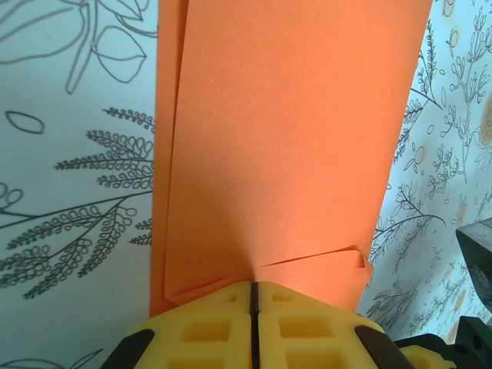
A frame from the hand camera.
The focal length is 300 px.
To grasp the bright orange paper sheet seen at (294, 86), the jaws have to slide right.
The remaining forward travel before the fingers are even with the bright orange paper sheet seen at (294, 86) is 0.017 m.
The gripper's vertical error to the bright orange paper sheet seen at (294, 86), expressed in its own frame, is 0.060 m up.
